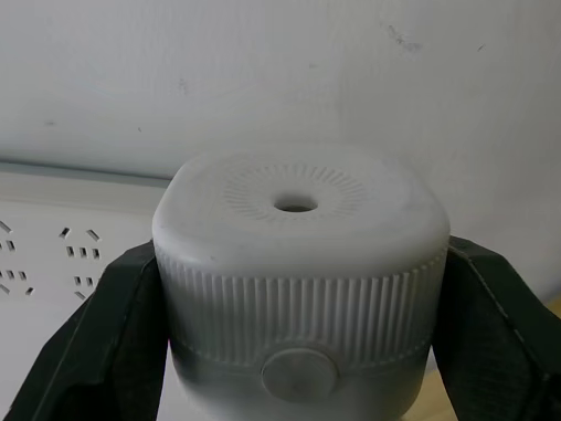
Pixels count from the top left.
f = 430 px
**Question:** Of pixel 310,347 and pixel 522,235, which has the smaller depth?
**Answer:** Pixel 310,347.

**Question:** Which object, pixel 500,288 or pixel 159,44, has more distance to the camera?
**Answer:** Pixel 159,44.

**Question:** How far away does pixel 425,222 sit from the point where this was shot?
**Answer:** 7.5 centimetres.

**Question:** How much is the distance from pixel 522,235 to pixel 500,288?
**Answer:** 17.5 centimetres.

**Question:** How far does pixel 358,214 lie from the point of view of this shot?
**Answer:** 7.7 centimetres.

**Question:** If I drew a straight line from pixel 425,222 to pixel 275,407, how long would it be?
**Answer:** 4.2 centimetres.

**Question:** Next, the distance between pixel 358,214 and pixel 310,347.
**Answer:** 2.4 centimetres.

